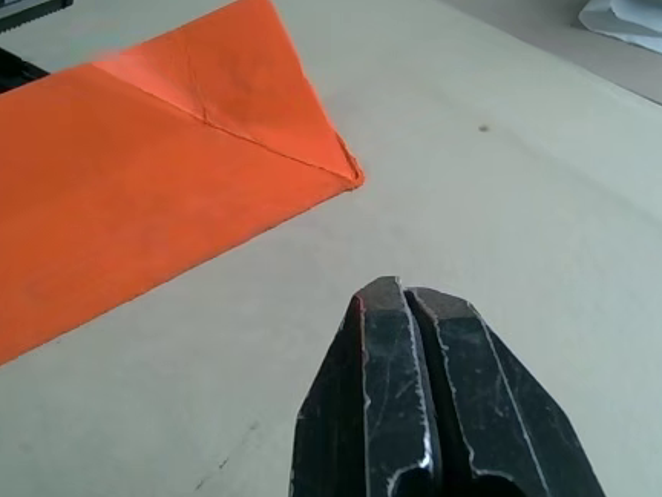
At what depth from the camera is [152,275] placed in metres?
0.197

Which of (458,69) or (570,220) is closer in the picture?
(570,220)

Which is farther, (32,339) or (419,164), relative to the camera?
(419,164)

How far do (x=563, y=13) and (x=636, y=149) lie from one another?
3.97 inches

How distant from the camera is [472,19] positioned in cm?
28.4

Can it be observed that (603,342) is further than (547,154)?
No

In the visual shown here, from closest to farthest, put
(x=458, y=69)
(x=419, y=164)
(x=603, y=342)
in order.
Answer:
(x=603, y=342) < (x=419, y=164) < (x=458, y=69)

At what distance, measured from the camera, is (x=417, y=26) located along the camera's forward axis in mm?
283

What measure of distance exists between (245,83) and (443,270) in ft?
0.320

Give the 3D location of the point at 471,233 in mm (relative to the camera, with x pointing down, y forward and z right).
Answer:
(-5, 198, 47)

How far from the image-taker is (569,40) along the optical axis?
0.266 meters

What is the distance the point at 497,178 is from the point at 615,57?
0.098m

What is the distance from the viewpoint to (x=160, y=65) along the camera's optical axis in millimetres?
206

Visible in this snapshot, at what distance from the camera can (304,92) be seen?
0.222 meters

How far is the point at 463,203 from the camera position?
207mm

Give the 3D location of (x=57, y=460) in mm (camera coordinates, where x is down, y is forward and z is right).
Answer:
(56, 162, -72)

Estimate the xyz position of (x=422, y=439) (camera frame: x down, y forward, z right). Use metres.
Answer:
(0.019, 0.061, 0.009)

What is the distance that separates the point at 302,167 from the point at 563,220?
0.303ft

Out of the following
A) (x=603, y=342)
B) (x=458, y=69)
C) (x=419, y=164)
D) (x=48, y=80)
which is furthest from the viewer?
(x=458, y=69)

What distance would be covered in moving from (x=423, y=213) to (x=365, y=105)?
6.5 cm

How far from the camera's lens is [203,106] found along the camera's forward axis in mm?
211

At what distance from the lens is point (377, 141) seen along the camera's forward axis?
23.1 cm

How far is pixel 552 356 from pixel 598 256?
0.041 m
